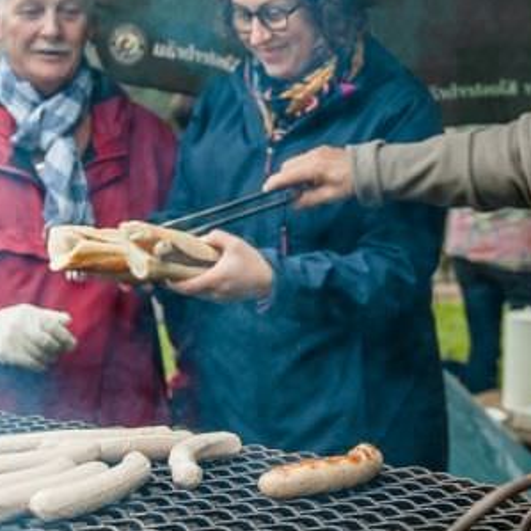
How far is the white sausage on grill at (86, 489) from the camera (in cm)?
185.8
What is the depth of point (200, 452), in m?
2.13
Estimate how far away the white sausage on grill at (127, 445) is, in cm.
214.3
